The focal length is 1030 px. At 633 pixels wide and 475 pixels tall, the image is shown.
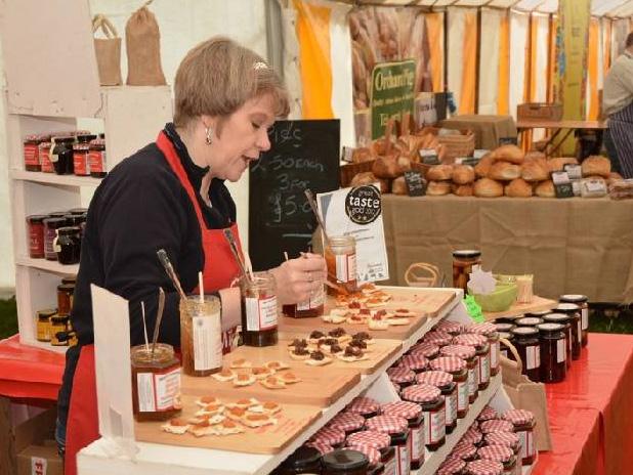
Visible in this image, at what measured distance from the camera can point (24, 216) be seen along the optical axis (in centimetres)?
394

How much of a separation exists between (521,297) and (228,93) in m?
2.36

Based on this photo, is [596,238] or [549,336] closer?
[549,336]

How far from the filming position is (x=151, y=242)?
2170 mm

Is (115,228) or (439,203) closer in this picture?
(115,228)

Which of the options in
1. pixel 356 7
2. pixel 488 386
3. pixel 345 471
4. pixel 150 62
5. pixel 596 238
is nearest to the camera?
pixel 345 471

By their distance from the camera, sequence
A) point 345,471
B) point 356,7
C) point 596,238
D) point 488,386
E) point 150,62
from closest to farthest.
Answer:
point 345,471 → point 488,386 → point 150,62 → point 596,238 → point 356,7

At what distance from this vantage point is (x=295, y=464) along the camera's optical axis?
1.97 m

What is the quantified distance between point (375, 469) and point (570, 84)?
12131 mm

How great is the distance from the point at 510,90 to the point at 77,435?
1376 cm

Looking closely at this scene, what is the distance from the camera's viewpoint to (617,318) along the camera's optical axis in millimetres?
7008

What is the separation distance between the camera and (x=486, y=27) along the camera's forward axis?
44.4ft

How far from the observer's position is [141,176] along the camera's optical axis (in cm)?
223

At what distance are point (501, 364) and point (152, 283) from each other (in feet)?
5.22

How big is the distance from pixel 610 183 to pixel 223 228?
4725 millimetres

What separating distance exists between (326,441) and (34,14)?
2202 mm

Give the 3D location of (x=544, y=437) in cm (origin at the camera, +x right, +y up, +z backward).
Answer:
(70, -62, -317)

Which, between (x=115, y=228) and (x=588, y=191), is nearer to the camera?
(x=115, y=228)

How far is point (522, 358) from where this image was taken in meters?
3.79

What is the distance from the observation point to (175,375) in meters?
1.95

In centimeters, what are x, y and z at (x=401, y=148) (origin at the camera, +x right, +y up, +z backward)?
(64, 67, -782)

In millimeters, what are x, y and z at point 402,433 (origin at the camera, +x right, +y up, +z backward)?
(186, -427, -2242)

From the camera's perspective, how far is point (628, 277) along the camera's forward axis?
6.62 meters
